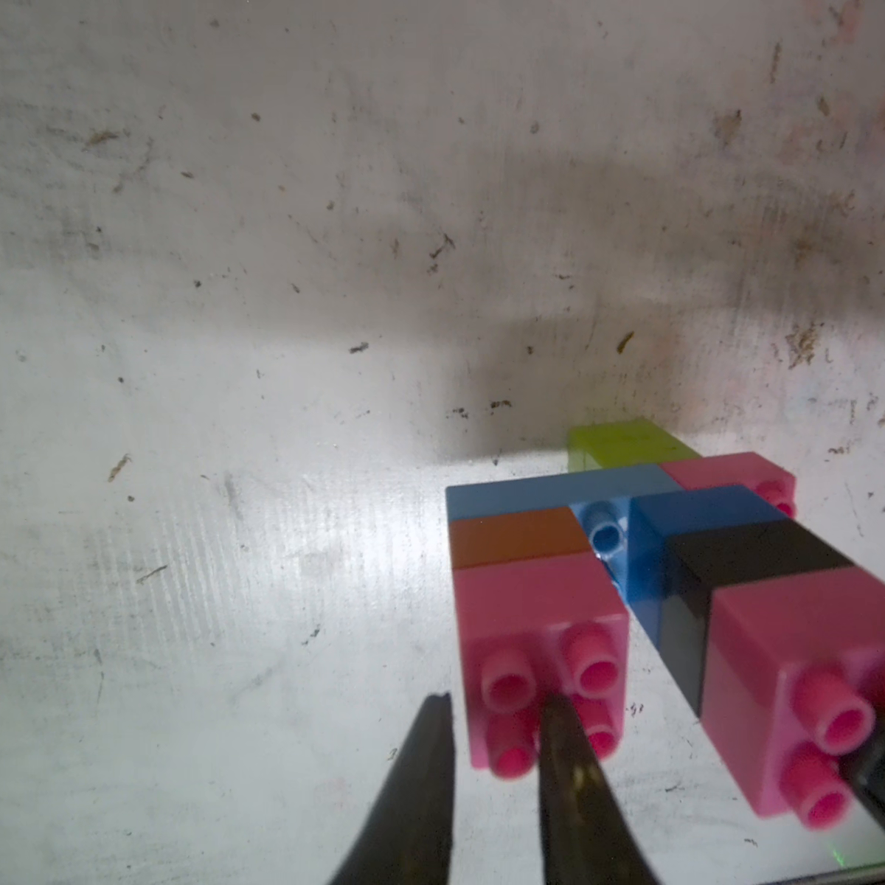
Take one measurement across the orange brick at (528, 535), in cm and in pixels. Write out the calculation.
Physical span ≈ 3.1 cm
Edges: (449, 546), (581, 528)
Span in pixels = sqrt((581 - 449)^2 + (546 - 528)^2) = 133 px
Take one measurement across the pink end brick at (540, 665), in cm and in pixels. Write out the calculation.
Physical span ≈ 3.0 cm
Edges: (462, 673), (626, 658)
Span in pixels = sqrt((626 - 462)^2 + (673 - 658)^2) = 165 px
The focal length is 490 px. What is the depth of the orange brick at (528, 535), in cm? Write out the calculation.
Depth = focal length * physical span / span in pixels = 490 * 3.1 / 133 = 11.4 cm
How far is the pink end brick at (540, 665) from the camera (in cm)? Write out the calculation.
Depth = focal length * physical span / span in pixels = 490 * 3.0 / 165 = 8.9 cm
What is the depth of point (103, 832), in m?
0.20
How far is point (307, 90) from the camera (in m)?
0.14
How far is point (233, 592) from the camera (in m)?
0.18
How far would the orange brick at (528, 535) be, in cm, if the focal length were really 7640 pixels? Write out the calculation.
Depth = focal length * physical span / span in pixels = 7640 * 3.1 / 133 = 178.1 cm
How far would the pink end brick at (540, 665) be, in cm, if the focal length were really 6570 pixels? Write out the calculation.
Depth = focal length * physical span / span in pixels = 6570 * 3.0 / 165 = 119.5 cm
